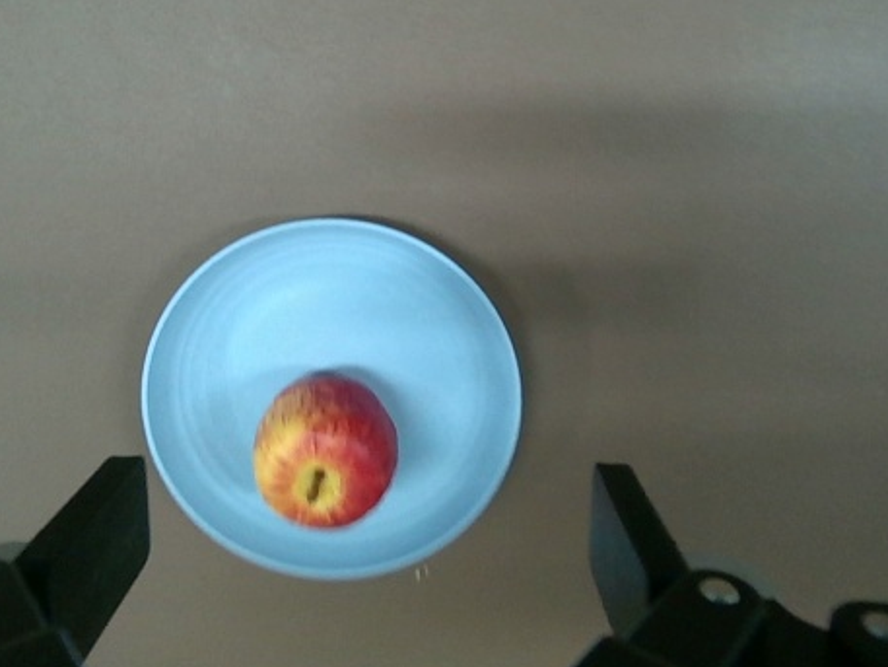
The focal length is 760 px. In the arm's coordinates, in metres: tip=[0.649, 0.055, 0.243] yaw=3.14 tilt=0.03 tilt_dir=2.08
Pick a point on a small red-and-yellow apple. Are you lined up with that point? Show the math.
Small red-and-yellow apple: at (327, 442)
Spot straight below the gripper: (391, 286)
Offset right in the picture ≈ -0.031 m
Offset up in the picture ≈ -0.065 m
Picture right, in the arm's axes = (cos(yaw), sin(yaw)) = (cos(3.14), sin(3.14)) = (-1.000, 0.002)
Picture up, in the arm's axes = (-sin(yaw), cos(yaw)) = (-0.002, -1.000)
Move = offset right × picture right + offset up × picture up = -0.031 × (-1.000, 0.002) + (-0.065) × (-0.002, -1.000) = (0.031, 0.065) m
Target = tip + move = (0.649, 0.055) + (0.031, 0.065) = (0.680, 0.120) m
Distance to move = √(0.031² + 0.065²) = 0.072 m
Lined up (within 0.02 m)? 0.072 ≥ 0.02, so no
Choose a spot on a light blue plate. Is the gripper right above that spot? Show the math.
Light blue plate: at (354, 296)
Spot straight below the gripper: (391, 286)
Offset right in the picture ≈ -0.020 m
Offset up in the picture ≈ -0.005 m
Picture right, in the arm's axes = (cos(yaw), sin(yaw)) = (cos(3.14), sin(3.14)) = (-1.000, 0.002)
Picture up, in the arm's axes = (-sin(yaw), cos(yaw)) = (-0.002, -1.000)
Move = offset right × picture right + offset up × picture up = -0.020 × (-1.000, 0.002) + (-0.005) × (-0.002, -1.000) = (0.020, 0.005) m
Target = tip + move = (0.649, 0.055) + (0.020, 0.005) = (0.669, 0.060) m
Distance to move = √(0.020² + 0.005²) = 0.021 m
Lined up (within 0.02 m)? 0.021 ≥ 0.02, so no
